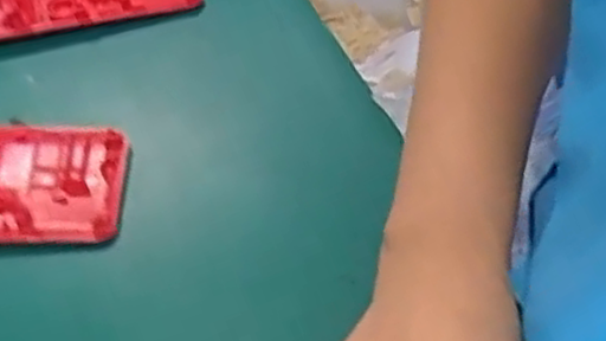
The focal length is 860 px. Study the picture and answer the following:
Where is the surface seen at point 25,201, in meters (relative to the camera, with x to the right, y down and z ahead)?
(-0.119, 0.015, 0.414)

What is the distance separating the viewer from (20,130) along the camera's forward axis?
1.427ft

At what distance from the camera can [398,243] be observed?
0.326 m

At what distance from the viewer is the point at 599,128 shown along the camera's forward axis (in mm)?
281

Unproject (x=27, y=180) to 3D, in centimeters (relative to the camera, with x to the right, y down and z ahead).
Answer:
(-12.0, 0.6, 42.1)

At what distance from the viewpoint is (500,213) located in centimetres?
31.9

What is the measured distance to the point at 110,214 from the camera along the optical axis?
41.0 cm

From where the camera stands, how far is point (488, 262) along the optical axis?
30.6cm

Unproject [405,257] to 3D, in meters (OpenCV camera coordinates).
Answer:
(0.038, 0.032, 0.320)

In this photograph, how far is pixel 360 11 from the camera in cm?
80.3

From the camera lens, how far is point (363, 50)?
0.755m

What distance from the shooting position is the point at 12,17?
48.6 cm
